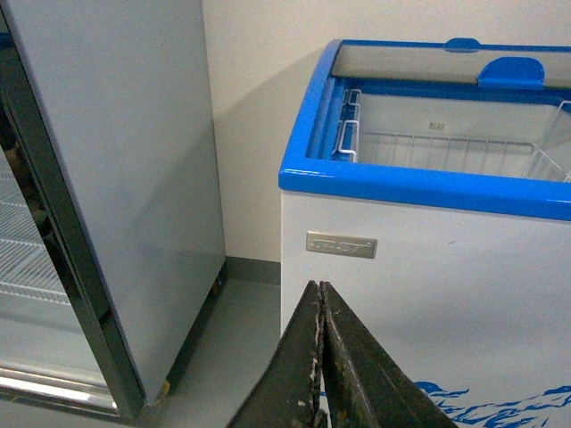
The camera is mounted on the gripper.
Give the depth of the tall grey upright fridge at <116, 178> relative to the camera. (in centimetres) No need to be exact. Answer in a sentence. The depth is 58 centimeters.
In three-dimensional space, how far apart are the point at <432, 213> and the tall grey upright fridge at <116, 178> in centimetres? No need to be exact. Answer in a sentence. They're about 49 centimeters apart.
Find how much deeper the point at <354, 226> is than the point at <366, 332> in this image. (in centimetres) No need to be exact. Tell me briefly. 27 centimeters behind.
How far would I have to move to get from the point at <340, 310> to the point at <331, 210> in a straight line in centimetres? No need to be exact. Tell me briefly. About 26 centimeters apart.
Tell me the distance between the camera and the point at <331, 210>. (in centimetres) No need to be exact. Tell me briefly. 35 centimeters or so.
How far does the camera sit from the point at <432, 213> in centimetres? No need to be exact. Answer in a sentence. I'd say 33 centimeters.
